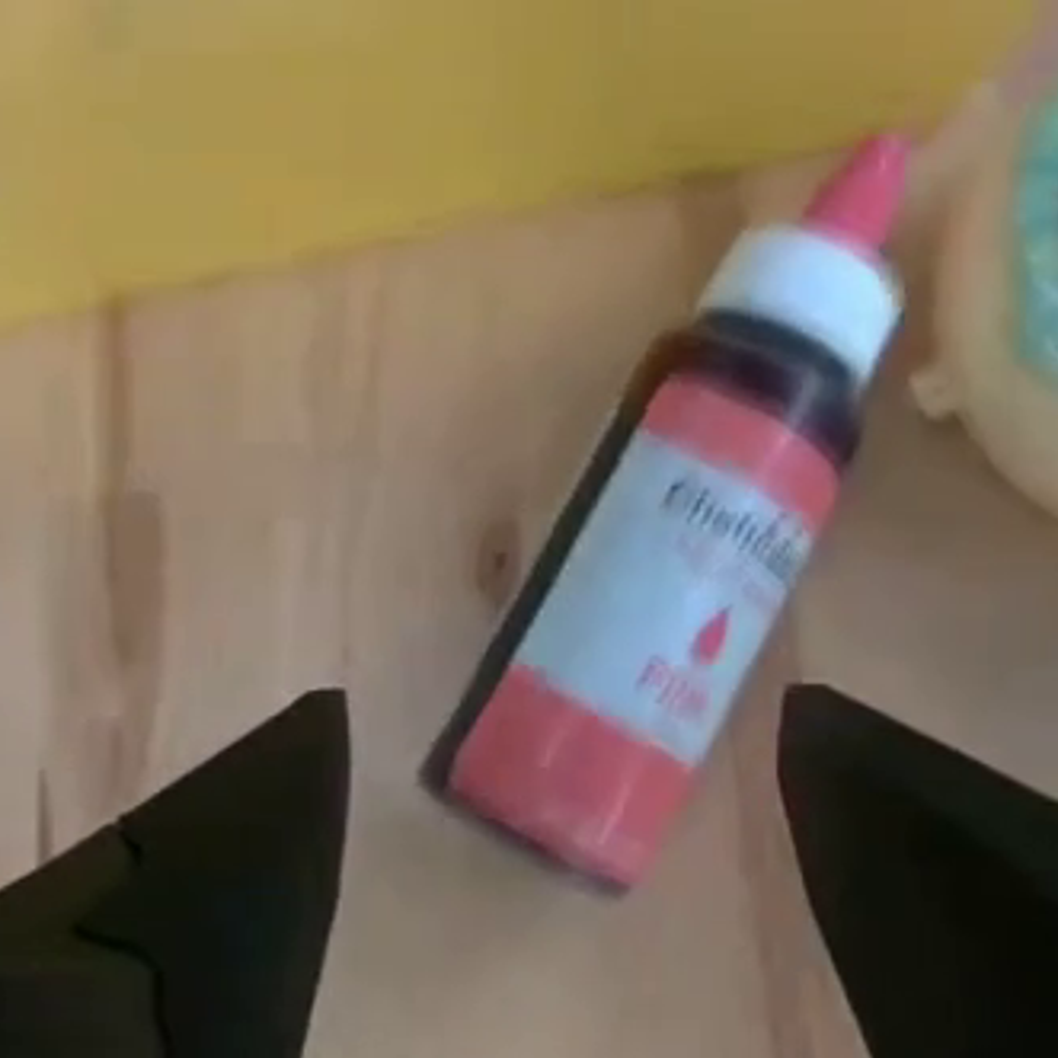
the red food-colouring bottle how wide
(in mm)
~31 mm
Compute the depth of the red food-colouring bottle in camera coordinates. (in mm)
~132 mm
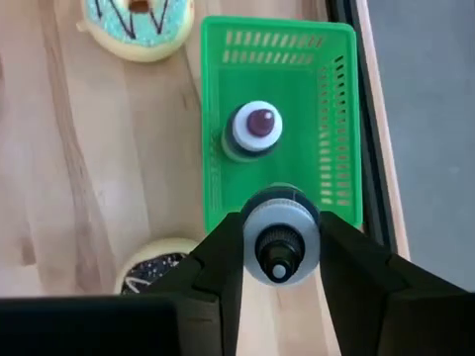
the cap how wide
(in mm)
~15 mm
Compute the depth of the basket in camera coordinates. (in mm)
~283 mm
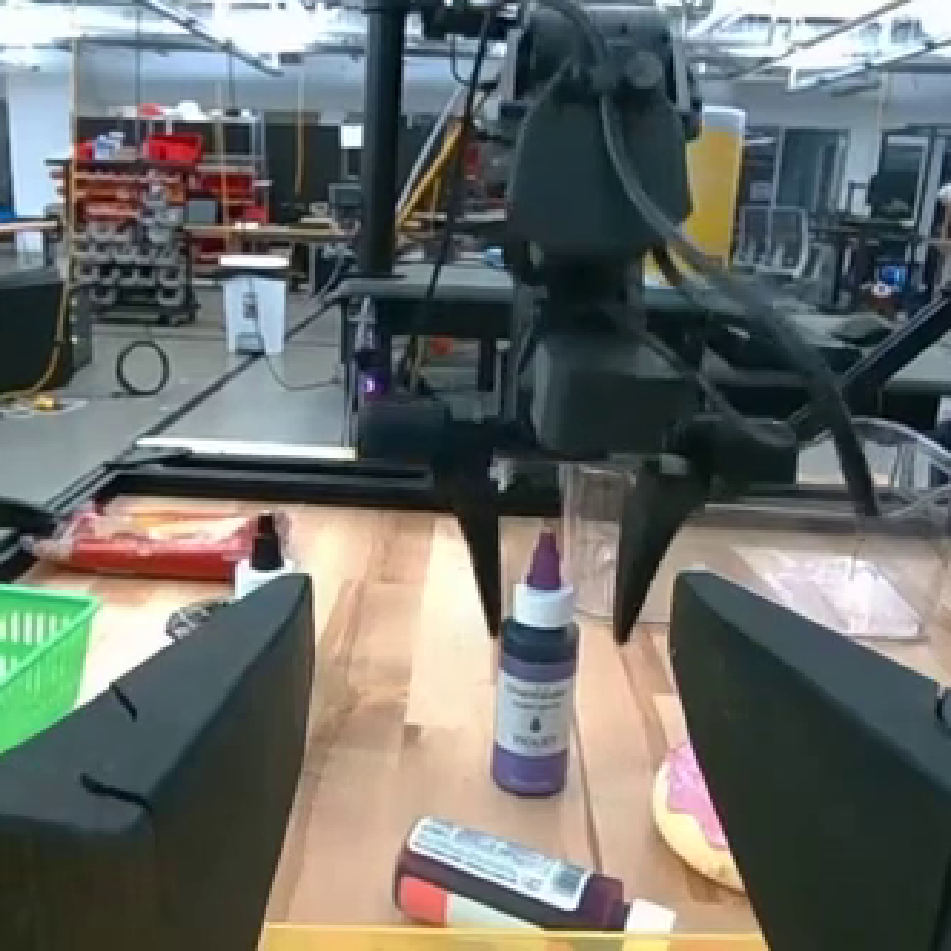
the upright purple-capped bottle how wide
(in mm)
~32 mm
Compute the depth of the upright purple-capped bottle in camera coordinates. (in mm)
~399 mm
